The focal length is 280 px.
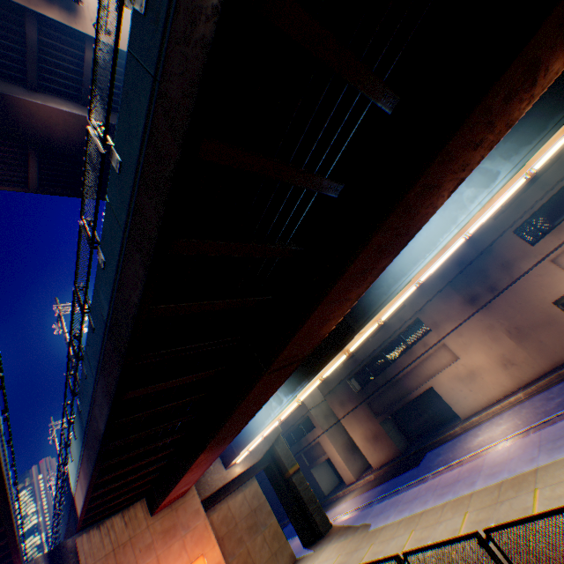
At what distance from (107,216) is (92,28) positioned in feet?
38.4

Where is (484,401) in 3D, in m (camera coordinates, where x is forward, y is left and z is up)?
(22.83, -16.37, -9.67)

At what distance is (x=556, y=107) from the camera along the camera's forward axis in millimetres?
7461

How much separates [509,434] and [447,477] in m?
4.09

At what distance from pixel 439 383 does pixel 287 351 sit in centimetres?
2307

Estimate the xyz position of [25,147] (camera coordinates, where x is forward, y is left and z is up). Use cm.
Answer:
(1482, 1345, 706)

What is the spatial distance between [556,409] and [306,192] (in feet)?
60.6

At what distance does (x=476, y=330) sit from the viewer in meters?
22.8

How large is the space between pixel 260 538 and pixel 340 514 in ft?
26.0

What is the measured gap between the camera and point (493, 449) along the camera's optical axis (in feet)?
49.7

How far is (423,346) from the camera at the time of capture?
2575cm

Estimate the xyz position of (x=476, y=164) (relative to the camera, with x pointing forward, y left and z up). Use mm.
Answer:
(5949, -4099, 2482)

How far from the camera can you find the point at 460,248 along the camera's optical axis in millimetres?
23031

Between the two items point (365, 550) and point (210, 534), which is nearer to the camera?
point (365, 550)

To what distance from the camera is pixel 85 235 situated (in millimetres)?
7203

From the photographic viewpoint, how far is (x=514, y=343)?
2116 cm

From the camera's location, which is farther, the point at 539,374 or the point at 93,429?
the point at 539,374

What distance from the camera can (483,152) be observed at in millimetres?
5688

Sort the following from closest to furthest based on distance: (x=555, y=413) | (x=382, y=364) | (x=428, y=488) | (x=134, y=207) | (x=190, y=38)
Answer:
(x=190, y=38) → (x=134, y=207) → (x=555, y=413) → (x=428, y=488) → (x=382, y=364)

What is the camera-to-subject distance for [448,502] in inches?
514

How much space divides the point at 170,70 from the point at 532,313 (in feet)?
85.5

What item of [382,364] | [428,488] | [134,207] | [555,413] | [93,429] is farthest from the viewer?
[382,364]

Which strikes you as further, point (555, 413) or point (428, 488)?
point (428, 488)
